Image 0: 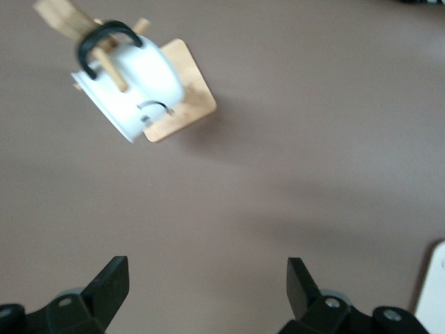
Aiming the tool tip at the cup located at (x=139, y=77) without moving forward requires 0.08 meters to the left and 0.15 meters up.
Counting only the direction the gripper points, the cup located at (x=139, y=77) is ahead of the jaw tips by 0.12 meters.
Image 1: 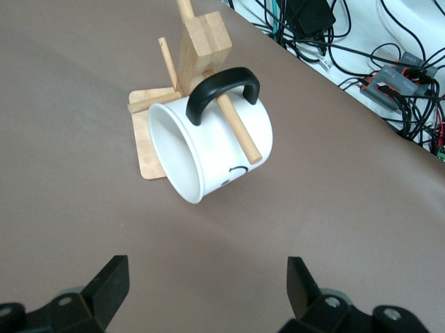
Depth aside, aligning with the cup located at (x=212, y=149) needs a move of 0.00 meters to the right and 0.07 meters up.
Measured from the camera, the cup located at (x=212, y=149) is 0.22 meters away.
